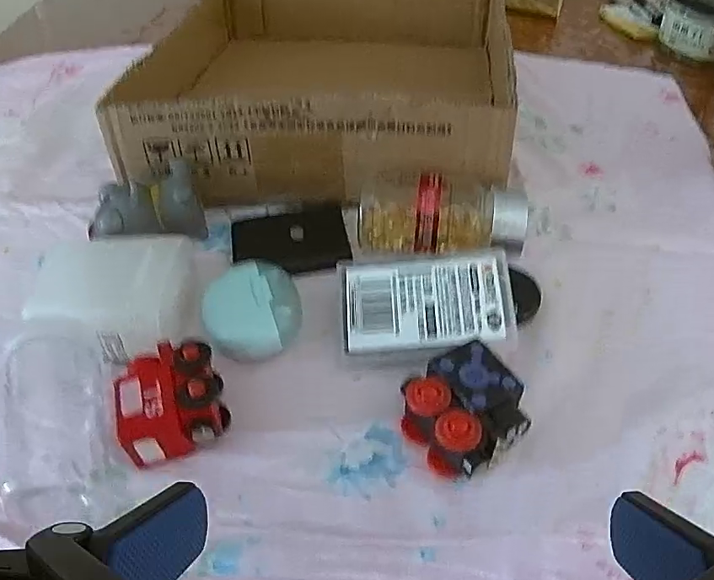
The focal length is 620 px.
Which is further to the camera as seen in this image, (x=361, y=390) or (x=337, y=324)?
(x=337, y=324)

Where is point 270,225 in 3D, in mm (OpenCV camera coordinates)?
(-52, -39, 374)

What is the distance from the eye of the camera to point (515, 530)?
0.246 m

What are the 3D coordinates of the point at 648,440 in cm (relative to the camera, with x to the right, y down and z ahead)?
(14.0, 7.1, 27.2)

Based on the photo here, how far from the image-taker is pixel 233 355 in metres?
0.307

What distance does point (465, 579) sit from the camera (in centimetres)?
23.2

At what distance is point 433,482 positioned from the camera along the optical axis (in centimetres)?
26.4

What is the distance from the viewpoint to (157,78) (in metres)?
0.428

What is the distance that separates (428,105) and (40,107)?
0.383 m

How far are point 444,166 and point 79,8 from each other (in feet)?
2.069

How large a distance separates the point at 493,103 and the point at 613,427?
0.263m

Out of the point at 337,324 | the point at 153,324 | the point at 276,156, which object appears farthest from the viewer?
the point at 276,156

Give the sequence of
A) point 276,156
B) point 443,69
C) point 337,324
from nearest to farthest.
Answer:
point 337,324, point 276,156, point 443,69

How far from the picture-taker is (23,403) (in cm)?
29.8

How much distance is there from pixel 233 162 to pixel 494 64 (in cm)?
22.1

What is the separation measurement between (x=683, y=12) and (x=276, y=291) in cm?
52.4

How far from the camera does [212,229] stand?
385 mm

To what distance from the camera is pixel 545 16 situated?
0.634 m

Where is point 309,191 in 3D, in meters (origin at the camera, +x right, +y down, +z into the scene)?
(-0.029, -0.061, 0.384)

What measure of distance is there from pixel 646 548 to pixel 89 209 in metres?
0.399

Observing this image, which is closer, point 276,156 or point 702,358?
point 702,358

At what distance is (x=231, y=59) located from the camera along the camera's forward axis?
0.528m
